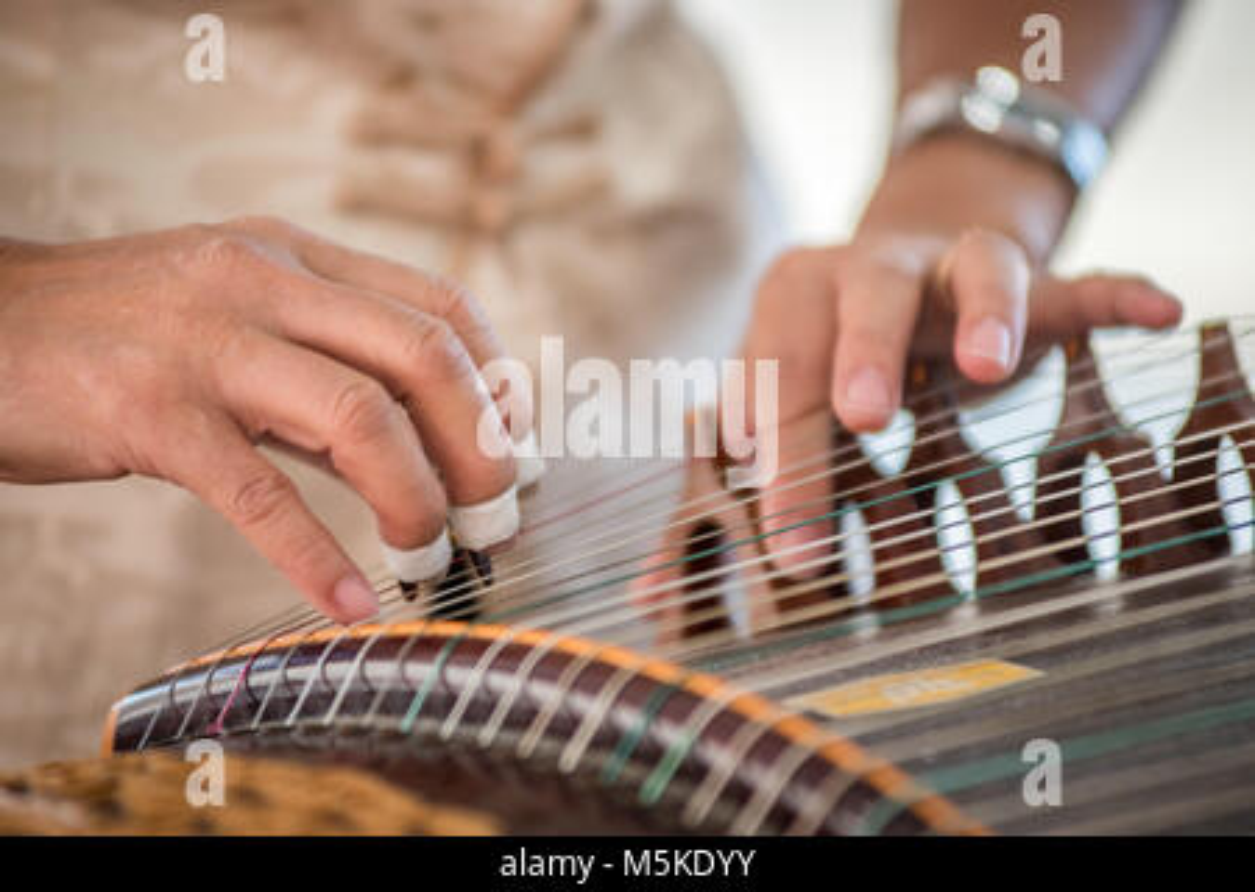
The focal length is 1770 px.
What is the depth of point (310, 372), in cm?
38.0
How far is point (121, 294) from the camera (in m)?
0.40
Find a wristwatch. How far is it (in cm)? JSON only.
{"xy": [1005, 121], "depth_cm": 56.7}
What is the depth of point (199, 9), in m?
0.61
